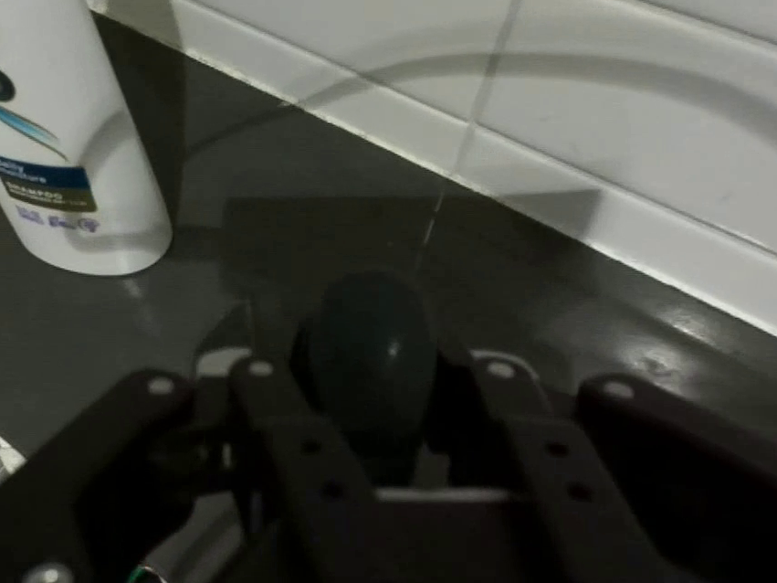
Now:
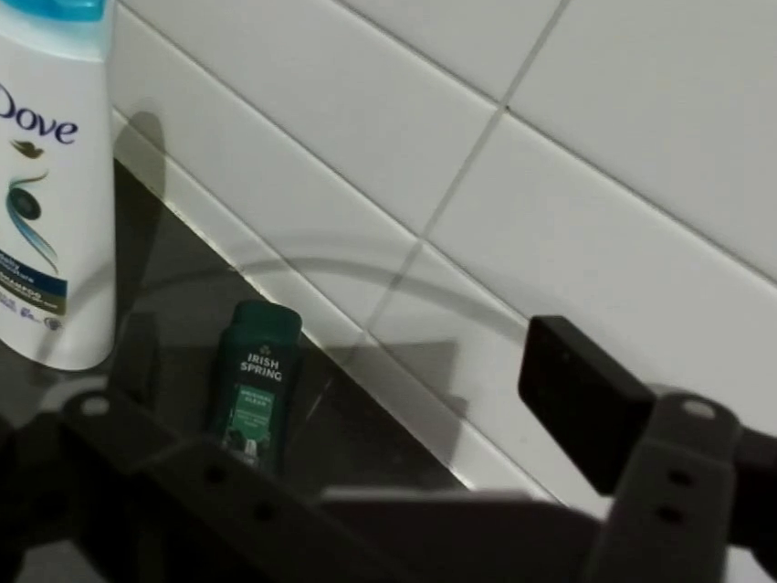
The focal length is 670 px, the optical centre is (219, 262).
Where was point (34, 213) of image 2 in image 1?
[7, 90]
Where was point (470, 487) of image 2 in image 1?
[652, 274]
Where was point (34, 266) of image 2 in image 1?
[38, 161]
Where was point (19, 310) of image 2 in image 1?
[47, 220]
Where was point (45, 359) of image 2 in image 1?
[102, 268]
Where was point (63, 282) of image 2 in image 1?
[78, 169]
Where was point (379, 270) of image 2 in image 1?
[472, 35]
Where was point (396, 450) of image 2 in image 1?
[545, 256]
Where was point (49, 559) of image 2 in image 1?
hidden
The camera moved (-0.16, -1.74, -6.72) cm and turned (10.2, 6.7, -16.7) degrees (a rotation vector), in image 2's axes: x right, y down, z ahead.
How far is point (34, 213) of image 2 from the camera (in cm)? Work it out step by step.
In image 1: (7, 90)
Lens distortion: small
Without the rotation = (7, 90) rotated by (-10.2, -6.7, 16.7) degrees = (-30, 143)
Parallax in y = 143 - 213 = -70 px
Pixels from centre = 143 - 262 = -119 px
Depth = (focal length * move down - pixels from centre * move ahead) / parallax = (670 * (-1.74) - (-119) * (-6.72)) / (-70) = (-1165.8 - 799.68) / (-70) = -1965.48 / (-70) = 28.1 cm
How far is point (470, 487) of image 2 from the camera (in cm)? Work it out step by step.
In image 1: (652, 274)
Lens distortion: small
Without the rotation = (652, 274) rotated by (-10.2, -6.7, 16.7) degrees = (524, 499)
Parallax in x = 524 - 470 = 54 px
Pixels from centre = 524 - 219 = 305 px
Depth = (focal length * move right - pixels from centre * move ahead) / parallax = (670 * (-0.16) - 305 * (-6.72)) / 54 = (-107.2 - (-2049.6)) / 54 = 1942.4 / 54 = 36.0 cm
